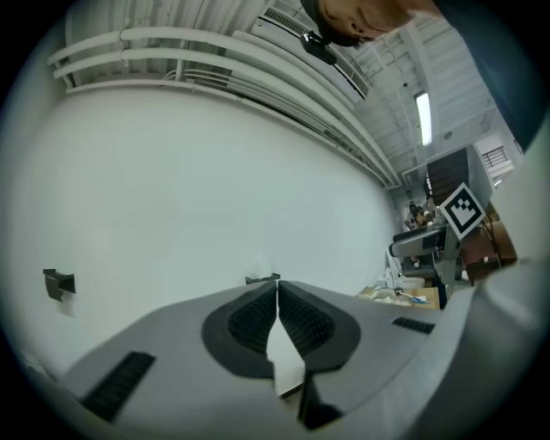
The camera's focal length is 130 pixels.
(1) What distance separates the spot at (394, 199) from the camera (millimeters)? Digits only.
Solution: 3059
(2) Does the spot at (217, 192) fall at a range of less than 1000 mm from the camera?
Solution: Yes
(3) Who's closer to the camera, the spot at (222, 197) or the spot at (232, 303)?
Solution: spot at (232, 303)
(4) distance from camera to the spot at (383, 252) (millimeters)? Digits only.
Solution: 1790
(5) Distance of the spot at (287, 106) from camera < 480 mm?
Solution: No
